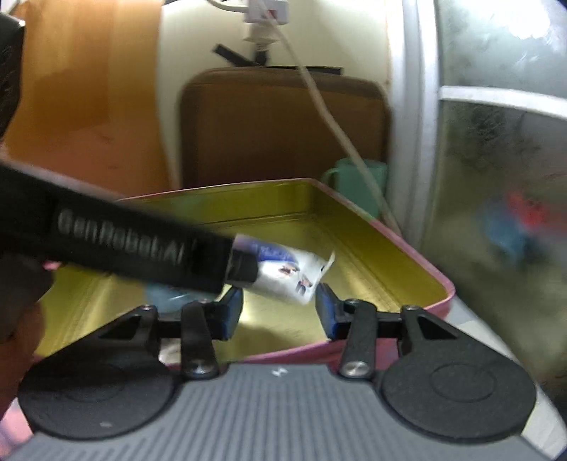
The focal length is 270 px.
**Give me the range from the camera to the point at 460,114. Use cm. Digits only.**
29.9

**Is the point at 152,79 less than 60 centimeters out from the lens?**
yes

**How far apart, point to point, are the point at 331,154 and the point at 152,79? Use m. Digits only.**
0.284

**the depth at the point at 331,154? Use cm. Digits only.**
36.3

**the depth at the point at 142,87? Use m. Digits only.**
0.296

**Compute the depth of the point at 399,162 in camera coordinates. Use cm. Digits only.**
39.0

